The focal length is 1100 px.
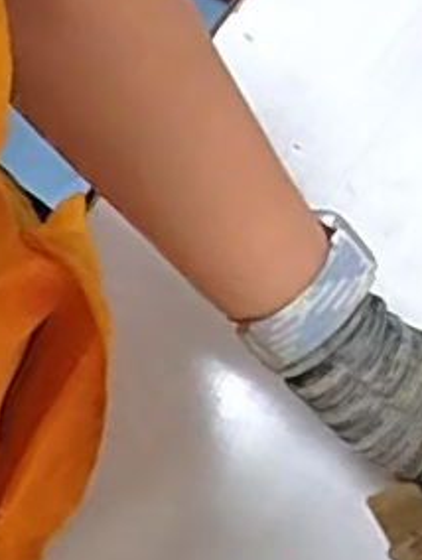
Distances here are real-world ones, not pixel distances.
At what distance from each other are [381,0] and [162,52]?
0.28 metres

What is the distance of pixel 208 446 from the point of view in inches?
23.29

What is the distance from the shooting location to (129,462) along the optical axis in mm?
596

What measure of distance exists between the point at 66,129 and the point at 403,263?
0.23 meters

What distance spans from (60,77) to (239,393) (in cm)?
24.7

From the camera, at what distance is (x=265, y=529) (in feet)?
1.90

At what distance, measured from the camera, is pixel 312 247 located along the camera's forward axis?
0.44m

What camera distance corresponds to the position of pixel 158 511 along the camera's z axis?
588 millimetres

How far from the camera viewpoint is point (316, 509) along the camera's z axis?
577 millimetres

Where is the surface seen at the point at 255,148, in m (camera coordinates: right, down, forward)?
(0.017, -0.050, 0.419)

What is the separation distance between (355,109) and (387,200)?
0.180 feet

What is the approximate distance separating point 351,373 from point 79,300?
0.11 m

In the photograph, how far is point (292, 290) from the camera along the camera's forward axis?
43.3 centimetres

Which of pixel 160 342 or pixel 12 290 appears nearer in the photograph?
pixel 12 290

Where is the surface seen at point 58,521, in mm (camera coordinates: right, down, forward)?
(-58, 92, 444)

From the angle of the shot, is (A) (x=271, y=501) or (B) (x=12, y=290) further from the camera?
(A) (x=271, y=501)

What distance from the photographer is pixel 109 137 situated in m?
0.41

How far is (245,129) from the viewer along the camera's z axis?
416 mm

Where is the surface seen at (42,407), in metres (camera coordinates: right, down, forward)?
(-0.066, 0.049, 0.450)

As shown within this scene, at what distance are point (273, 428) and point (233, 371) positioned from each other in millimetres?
36
